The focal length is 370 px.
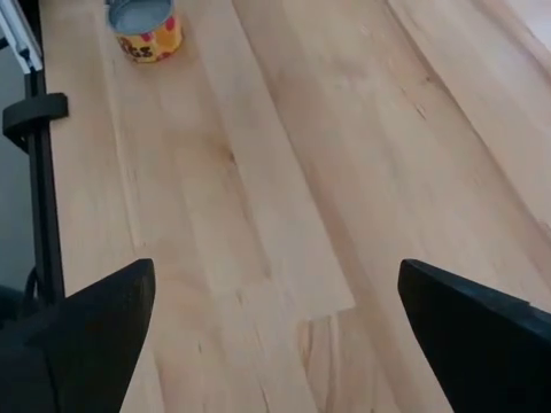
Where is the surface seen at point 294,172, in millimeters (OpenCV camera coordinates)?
(14, -26, 290)

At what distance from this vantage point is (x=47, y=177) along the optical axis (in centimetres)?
29.8

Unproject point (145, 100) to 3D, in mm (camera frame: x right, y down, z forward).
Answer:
(-116, -94, 326)

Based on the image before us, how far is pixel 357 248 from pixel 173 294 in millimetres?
131

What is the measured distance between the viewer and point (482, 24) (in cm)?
34.4

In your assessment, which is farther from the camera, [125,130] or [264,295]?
[125,130]

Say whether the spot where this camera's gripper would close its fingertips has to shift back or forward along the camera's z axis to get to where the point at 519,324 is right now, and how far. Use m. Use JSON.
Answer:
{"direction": "back", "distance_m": 0.037}

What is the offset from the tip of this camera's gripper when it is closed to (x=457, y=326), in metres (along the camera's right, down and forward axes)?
(0.039, 0.008, -0.022)

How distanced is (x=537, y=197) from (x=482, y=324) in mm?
242

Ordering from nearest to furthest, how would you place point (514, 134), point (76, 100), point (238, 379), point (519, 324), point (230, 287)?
point (519, 324), point (238, 379), point (230, 287), point (514, 134), point (76, 100)

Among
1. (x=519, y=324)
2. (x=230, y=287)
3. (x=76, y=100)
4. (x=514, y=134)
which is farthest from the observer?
(x=76, y=100)

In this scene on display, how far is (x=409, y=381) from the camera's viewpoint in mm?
230

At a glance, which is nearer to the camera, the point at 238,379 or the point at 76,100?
the point at 238,379

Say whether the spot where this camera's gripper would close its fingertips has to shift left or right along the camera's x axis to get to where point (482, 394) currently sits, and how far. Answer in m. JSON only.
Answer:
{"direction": "right", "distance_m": 0.041}

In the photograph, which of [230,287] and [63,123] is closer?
[230,287]

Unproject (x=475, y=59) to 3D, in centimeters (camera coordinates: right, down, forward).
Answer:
(16.8, -12.4, 32.8)

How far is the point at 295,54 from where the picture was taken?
33.9 cm

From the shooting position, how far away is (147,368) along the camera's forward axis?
23.6 cm

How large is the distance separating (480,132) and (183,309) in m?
0.258

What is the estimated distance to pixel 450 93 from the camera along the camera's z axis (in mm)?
314

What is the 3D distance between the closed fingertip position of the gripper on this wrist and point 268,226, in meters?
0.164

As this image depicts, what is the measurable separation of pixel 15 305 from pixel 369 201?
268 mm

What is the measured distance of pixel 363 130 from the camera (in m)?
0.303

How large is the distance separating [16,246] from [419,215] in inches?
11.98

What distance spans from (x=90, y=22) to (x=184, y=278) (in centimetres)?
29.4

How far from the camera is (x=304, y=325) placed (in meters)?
0.245

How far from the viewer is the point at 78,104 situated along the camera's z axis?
32.8cm
